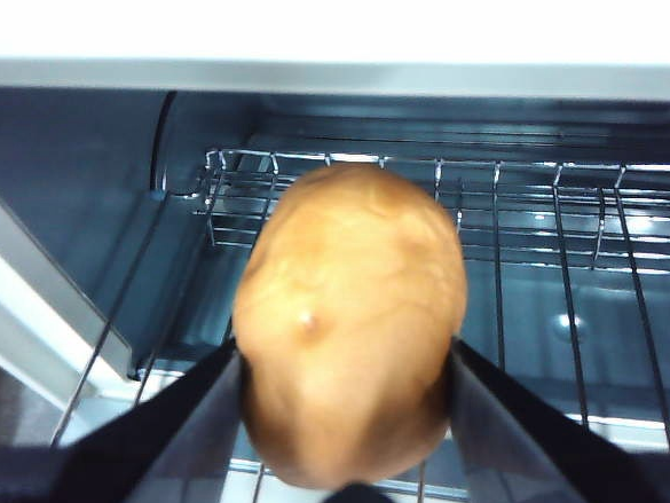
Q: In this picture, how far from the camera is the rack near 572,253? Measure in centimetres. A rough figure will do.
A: Roughly 25 cm.
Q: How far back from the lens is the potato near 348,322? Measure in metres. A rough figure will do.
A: Roughly 0.10 m.
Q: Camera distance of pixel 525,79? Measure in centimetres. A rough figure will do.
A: Roughly 7 cm.
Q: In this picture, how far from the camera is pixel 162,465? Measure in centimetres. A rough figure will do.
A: Roughly 8 cm.
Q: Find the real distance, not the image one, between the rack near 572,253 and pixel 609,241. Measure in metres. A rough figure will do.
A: Roughly 0.02 m.
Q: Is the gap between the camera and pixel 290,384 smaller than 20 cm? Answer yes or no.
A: Yes.
